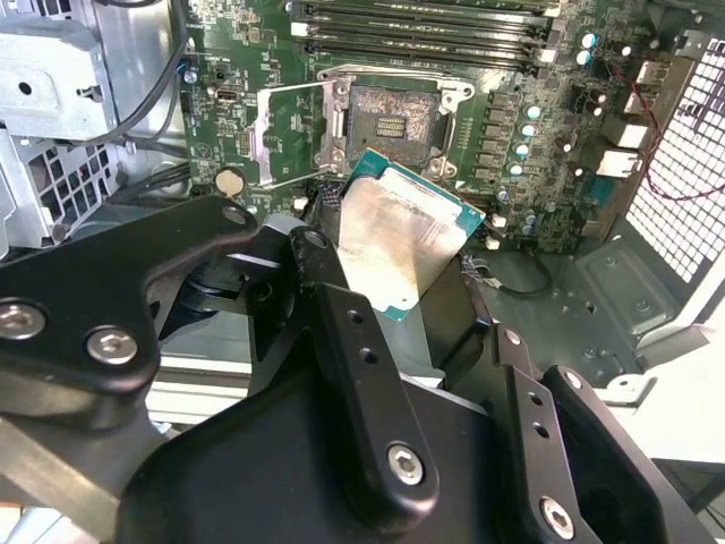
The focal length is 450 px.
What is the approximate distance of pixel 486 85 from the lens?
29.1 centimetres

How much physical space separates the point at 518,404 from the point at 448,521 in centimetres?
3.1

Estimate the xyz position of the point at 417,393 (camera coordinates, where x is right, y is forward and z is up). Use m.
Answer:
(0.011, 0.086, -0.024)

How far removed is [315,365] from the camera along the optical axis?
0.081 meters

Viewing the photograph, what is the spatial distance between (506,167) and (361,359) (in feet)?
0.927

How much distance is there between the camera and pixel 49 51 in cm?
21.0

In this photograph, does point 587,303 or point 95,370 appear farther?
point 587,303

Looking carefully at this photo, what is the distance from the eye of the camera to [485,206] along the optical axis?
1.111 ft

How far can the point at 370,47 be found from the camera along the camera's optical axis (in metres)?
0.278

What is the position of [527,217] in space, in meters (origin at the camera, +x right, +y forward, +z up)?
(0.126, 0.340, 0.040)

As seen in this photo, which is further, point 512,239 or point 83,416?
point 512,239

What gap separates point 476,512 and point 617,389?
21.4 centimetres

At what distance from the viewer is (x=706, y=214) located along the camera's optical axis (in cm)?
23.4

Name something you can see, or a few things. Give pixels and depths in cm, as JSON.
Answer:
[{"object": "cpu", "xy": [397, 232], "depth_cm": 14.5}]

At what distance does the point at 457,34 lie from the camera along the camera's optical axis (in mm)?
273

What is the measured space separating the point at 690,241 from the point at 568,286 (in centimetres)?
8.4

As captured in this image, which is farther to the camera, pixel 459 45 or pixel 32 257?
pixel 459 45

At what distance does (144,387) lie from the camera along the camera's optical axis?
0.061 metres
